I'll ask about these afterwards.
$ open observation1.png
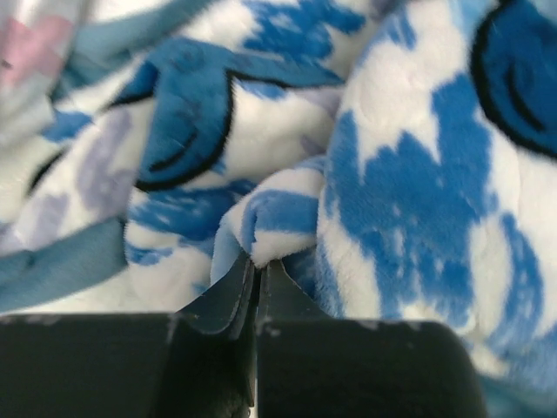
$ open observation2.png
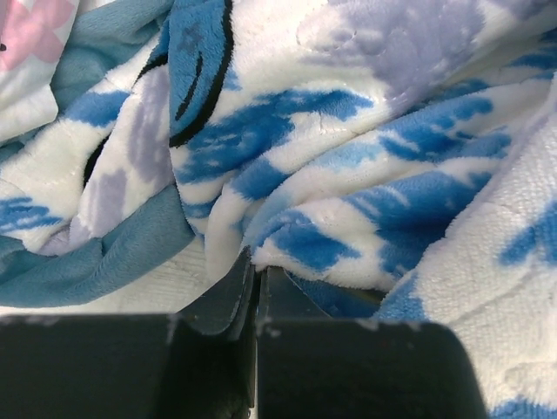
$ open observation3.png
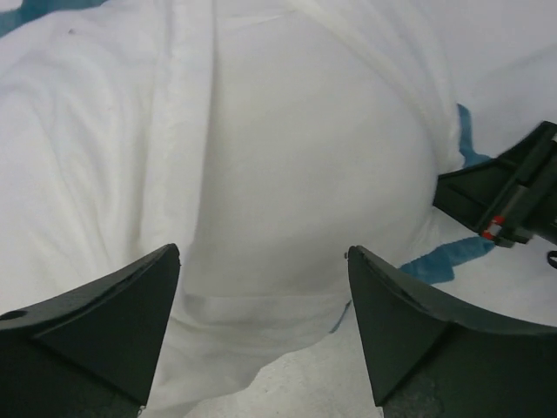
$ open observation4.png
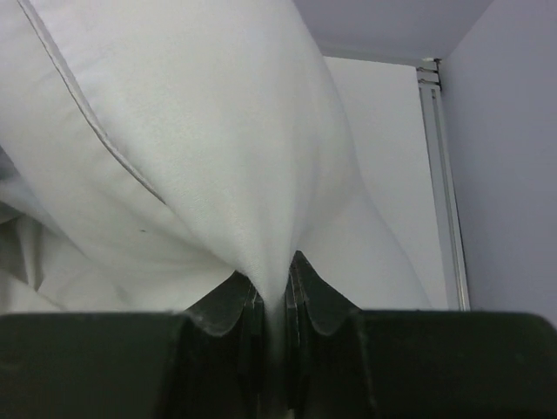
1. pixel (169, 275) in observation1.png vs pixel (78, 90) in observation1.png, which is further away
Pixel (78, 90) in observation1.png
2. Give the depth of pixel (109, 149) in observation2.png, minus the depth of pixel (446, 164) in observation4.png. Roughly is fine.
-47 centimetres
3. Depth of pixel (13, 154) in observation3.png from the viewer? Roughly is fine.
20 centimetres
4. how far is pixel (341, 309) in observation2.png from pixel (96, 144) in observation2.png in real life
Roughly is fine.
14 centimetres
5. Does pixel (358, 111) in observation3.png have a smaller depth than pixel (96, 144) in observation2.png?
No
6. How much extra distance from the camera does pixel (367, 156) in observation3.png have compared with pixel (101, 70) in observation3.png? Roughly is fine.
3 centimetres
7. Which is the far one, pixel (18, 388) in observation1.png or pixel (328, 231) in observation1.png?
Pixel (328, 231) in observation1.png
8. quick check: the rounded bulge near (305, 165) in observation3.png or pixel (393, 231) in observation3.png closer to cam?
The rounded bulge near (305, 165) in observation3.png
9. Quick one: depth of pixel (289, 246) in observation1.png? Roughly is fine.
12 centimetres
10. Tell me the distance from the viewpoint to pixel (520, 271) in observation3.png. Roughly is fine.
39 centimetres
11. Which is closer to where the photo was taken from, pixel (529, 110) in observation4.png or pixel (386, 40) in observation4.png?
Pixel (529, 110) in observation4.png
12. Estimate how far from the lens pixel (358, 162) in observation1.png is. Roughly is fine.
11 centimetres
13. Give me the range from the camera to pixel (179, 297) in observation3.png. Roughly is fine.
19 centimetres
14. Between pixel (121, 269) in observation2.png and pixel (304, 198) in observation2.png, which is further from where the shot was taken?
Pixel (121, 269) in observation2.png
